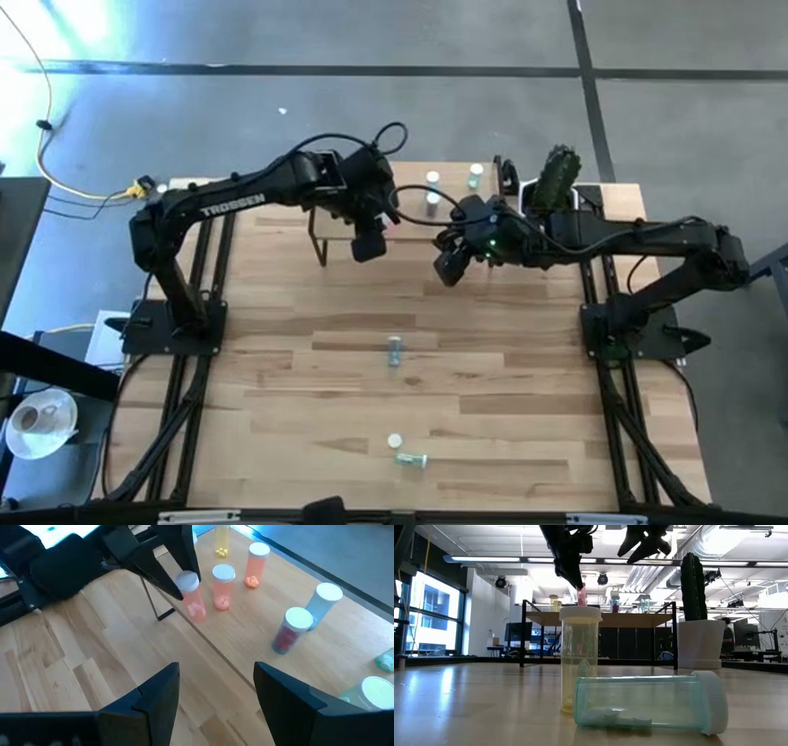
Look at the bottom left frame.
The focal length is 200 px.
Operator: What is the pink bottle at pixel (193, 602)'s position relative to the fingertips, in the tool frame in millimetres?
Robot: 20 millimetres left; 9 millimetres up; 139 millimetres forward
